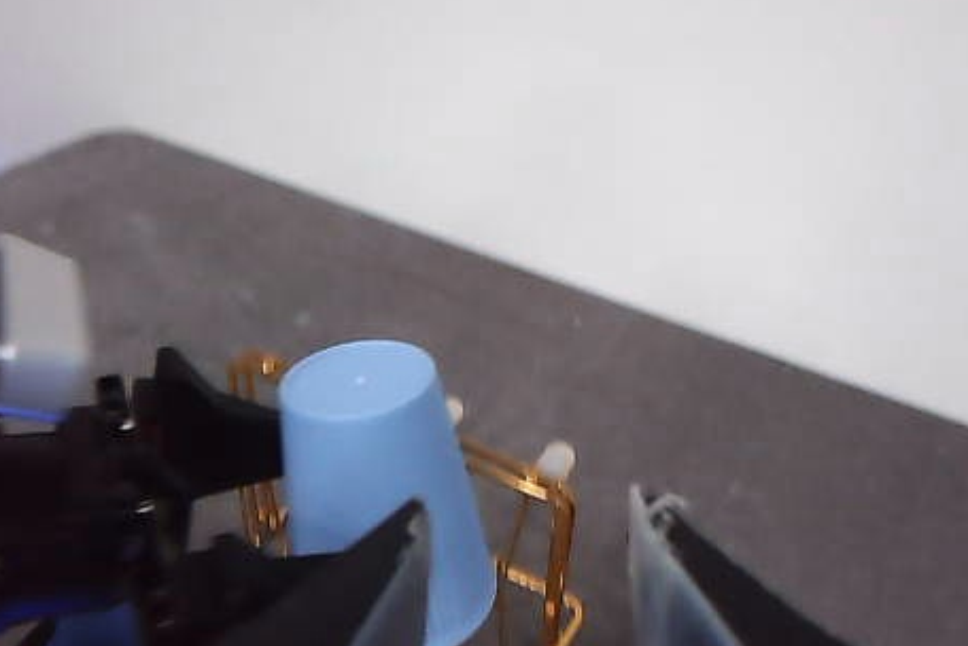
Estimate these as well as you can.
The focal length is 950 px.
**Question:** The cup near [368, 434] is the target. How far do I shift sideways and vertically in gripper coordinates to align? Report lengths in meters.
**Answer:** The gripper should go 0.060m to the left and 0.075m down.

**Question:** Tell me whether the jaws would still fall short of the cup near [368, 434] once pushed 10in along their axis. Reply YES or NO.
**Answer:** NO

